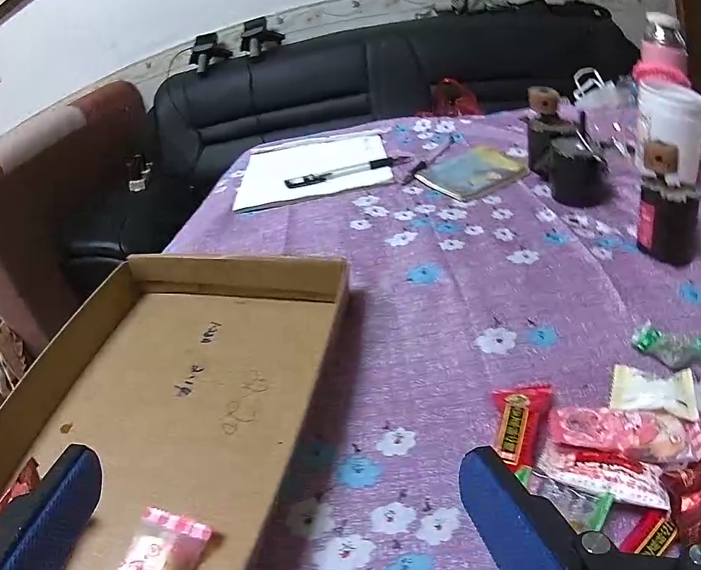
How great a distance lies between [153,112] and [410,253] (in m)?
1.490

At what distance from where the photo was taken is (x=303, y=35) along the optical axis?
1.453m

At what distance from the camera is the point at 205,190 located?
147.9cm

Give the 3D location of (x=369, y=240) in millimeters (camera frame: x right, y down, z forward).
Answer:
(18, -40, 392)

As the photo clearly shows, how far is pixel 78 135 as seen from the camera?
3.957 ft

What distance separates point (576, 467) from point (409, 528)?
0.086m

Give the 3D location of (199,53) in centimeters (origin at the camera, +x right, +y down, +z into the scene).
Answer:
(-52.1, -87.7, 138.1)

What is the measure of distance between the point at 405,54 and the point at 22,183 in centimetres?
125.0

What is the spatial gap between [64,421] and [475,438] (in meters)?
0.274

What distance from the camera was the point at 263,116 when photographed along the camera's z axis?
138.1 centimetres

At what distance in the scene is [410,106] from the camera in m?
1.305

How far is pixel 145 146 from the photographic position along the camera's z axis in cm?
148.1

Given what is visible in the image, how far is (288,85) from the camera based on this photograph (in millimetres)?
1334

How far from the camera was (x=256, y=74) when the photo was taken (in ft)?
4.392

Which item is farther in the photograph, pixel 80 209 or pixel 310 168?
pixel 80 209

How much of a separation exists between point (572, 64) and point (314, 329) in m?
1.450

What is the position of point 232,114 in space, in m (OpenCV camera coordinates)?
(-0.389, -0.602, 1.391)

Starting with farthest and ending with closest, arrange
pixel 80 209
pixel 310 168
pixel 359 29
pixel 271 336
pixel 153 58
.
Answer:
pixel 153 58 > pixel 359 29 > pixel 80 209 > pixel 310 168 > pixel 271 336

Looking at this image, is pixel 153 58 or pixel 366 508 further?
pixel 153 58

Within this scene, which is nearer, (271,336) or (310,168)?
(271,336)

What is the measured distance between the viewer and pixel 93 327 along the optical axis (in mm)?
308

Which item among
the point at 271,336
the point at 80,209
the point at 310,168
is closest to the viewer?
the point at 271,336

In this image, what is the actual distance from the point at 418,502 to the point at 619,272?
0.235 m
